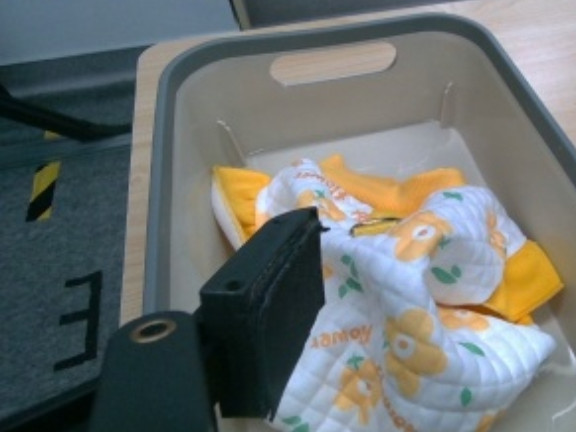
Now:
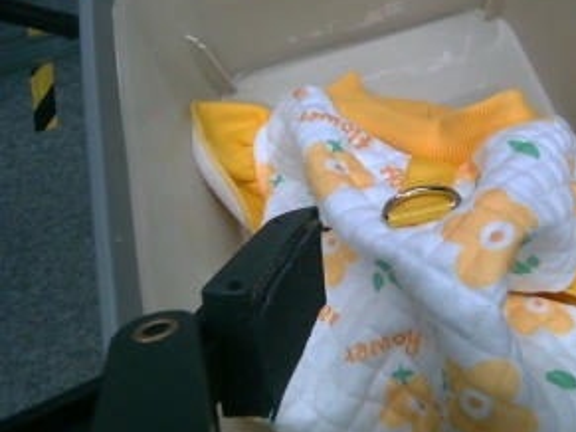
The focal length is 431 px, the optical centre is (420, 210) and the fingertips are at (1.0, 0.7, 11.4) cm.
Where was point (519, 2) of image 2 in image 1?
[465, 117]
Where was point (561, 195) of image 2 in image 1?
[476, 224]
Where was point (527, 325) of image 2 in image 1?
[453, 324]
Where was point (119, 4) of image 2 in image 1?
[181, 91]
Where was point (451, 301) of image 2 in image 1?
[390, 270]
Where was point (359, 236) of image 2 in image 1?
[332, 243]
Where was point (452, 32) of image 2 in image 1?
[415, 134]
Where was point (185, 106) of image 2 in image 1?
[208, 168]
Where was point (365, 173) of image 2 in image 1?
[340, 212]
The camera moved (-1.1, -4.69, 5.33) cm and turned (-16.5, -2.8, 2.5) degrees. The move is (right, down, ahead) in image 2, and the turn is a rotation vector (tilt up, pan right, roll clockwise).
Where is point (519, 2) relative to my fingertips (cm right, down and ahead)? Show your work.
In image 1: (465, 117)
Lens distortion: small
Without the rotation = (465, 117) rotated by (16.5, 2.8, -2.5) degrees = (485, -30)
Parallax in x = 485 - 519 = -34 px
Pixels from centre = 485 - 420 = 65 px
Depth = (focal length * move right - pixels from centre * move ahead) / parallax = (431 * (-1.1) - 65 * 5.33) / (-34) = (-474.1 - 346.45) / (-34) = -820.55 / (-34) = 24.1 cm
Right of the camera = (x - centre x) * depth / focal length = (519 - 420) * 24.1 / 431 = 5.5 cm
Down from the camera = (y - centre y) * depth / focal length = (2 - 210) * 24.1 / 431 = -11.6 cm
From the fingertips = (right, down, depth) - fingertips = (5.5, -11.6, 24.1) - (1.0, 0.7, 11.4) = (4.5, -12.3, 12.7) cm
Would closing now pinch that exact spot? no
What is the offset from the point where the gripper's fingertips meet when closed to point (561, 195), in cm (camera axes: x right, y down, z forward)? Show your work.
In image 1: (476, 224)
Lens distortion: small
Without the rotation = (476, 224) rotated by (16.5, 2.8, -2.5) degrees = (498, 94)
Parallax in y = 94 - 195 = -101 px
Pixels from centre = 94 - 210 = -116 px
Depth = (focal length * move down - pixels from centre * move ahead) / parallax = (431 * (-4.69) - (-116) * 5.33) / (-101) = (-2021.39 - (-618.28)) / (-101) = -1403.11 / (-101) = 13.9 cm
Right of the camera = (x - centre x) * depth / focal length = (561 - 420) * 13.9 / 431 = 4.5 cm
Down from the camera = (y - centre y) * depth / focal length = (195 - 210) * 13.9 / 431 = -0.5 cm
From the fingertips = (right, down, depth) - fingertips = (4.5, -0.5, 13.9) - (1.0, 0.7, 11.4) = (3.5, -1.2, 2.5) cm
Would closing now pinch that exact spot? no
